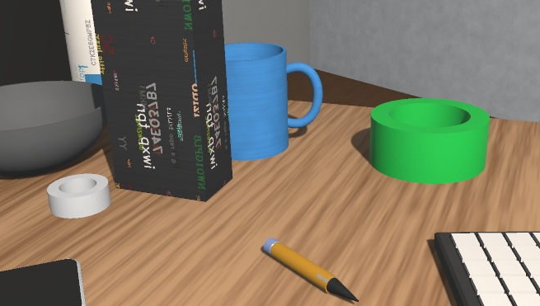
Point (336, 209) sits 531 mm from the camera.
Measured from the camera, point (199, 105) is 523 mm away.
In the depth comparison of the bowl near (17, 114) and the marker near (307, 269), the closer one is the marker.
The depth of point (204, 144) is 538 mm.
